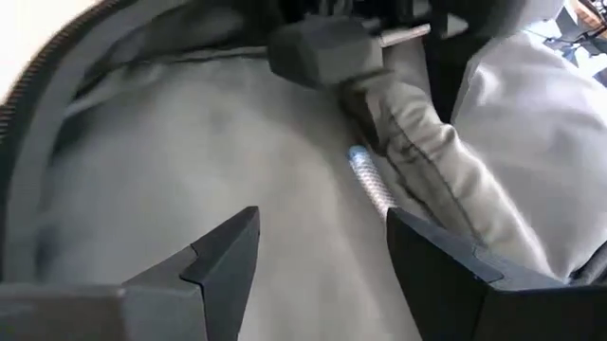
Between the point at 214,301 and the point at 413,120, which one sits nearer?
the point at 214,301

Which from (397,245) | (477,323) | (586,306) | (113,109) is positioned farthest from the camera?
(113,109)

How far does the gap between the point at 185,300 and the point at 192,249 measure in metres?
0.02

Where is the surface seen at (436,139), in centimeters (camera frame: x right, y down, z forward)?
(8.6, -2.0, 19.5)

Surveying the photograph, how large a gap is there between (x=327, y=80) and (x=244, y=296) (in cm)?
11.0

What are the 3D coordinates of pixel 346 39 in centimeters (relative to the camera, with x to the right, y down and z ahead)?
(2.3, -6.7, 15.6)

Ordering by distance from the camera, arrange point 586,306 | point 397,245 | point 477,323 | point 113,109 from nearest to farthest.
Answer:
point 586,306 → point 477,323 → point 397,245 → point 113,109

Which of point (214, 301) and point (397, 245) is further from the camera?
point (397, 245)

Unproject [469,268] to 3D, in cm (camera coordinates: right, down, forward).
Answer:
(3.5, 2.0, 6.4)

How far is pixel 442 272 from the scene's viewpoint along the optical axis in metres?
0.07

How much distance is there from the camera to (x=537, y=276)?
6.2 centimetres

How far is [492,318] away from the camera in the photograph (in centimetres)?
5.7

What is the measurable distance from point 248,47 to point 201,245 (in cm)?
18.2

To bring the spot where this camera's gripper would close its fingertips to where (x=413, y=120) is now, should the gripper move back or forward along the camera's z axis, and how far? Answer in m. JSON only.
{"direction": "forward", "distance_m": 0.092}

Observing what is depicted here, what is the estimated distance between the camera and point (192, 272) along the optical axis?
62 mm

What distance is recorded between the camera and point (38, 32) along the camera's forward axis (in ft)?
0.72

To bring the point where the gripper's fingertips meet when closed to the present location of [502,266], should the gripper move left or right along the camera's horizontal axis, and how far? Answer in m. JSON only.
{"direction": "right", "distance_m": 0.032}

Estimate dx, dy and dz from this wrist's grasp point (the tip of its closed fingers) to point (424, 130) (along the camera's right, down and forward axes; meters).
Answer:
(0.068, -0.045, 0.088)

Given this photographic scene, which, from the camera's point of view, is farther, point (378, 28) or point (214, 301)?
point (378, 28)

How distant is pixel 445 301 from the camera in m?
0.07

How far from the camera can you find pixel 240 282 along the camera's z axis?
8.2 cm

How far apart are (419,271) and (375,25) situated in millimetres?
153

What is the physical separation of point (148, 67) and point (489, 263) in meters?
0.21

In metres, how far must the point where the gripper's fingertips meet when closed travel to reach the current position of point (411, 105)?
0.13

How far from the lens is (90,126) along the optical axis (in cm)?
17.2

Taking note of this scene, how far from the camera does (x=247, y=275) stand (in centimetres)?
8.8
